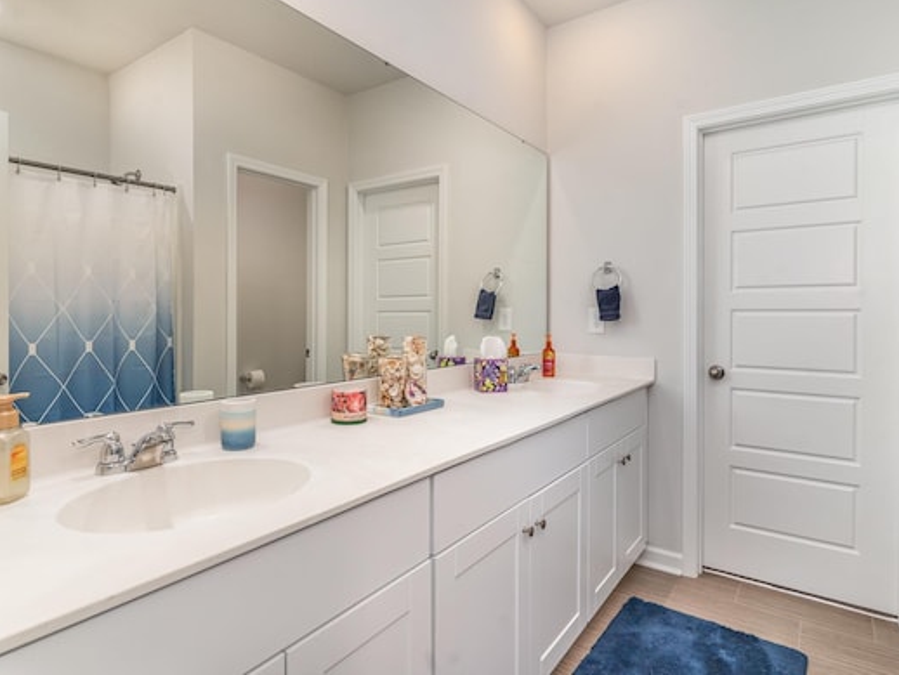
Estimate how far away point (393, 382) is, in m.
1.709
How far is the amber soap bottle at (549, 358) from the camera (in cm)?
264.6
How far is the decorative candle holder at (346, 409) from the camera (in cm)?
153.7
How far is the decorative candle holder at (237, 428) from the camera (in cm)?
125.5
